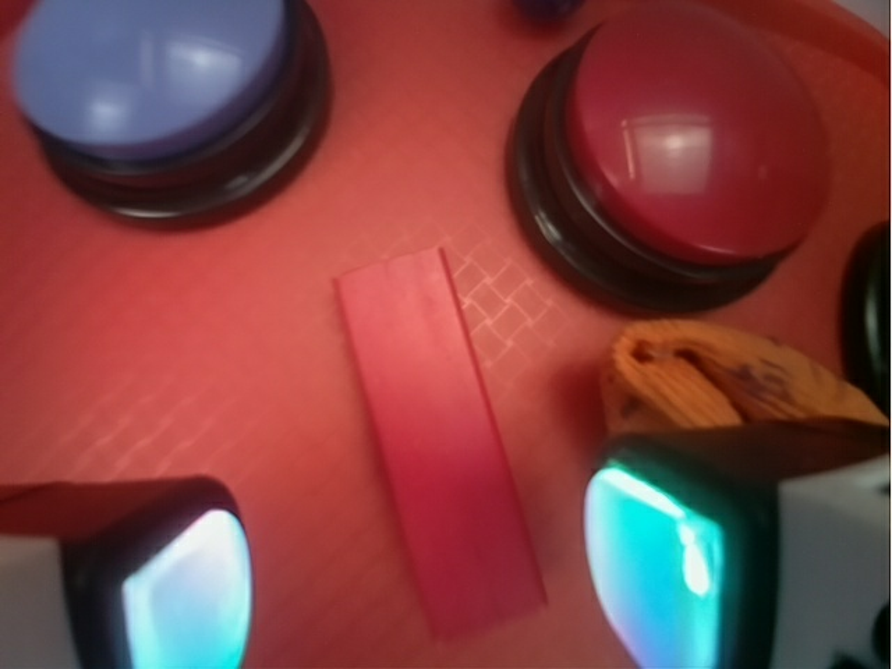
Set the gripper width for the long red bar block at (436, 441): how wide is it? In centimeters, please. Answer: Roughly 2.8 centimeters
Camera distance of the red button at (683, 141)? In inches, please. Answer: Roughly 4.1 inches
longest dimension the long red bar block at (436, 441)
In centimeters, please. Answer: Roughly 9.2 centimeters
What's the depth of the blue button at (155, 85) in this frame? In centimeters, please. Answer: Roughly 10.0 centimeters
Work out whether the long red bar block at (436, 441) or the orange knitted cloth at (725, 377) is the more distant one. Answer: The long red bar block
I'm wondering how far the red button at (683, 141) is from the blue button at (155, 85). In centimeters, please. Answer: Roughly 12.3 centimeters
